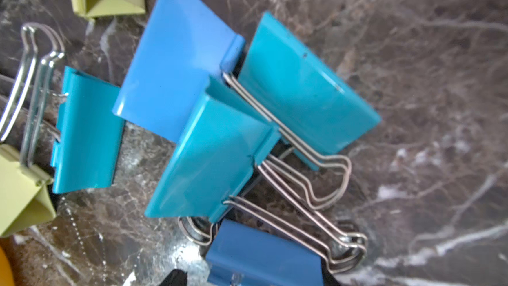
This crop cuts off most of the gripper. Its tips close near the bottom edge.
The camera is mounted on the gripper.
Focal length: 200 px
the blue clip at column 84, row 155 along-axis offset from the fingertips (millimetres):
21
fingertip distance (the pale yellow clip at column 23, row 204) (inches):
5
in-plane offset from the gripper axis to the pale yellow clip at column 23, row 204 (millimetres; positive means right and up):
[-115, 29]
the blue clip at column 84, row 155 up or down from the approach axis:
up
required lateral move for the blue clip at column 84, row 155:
left
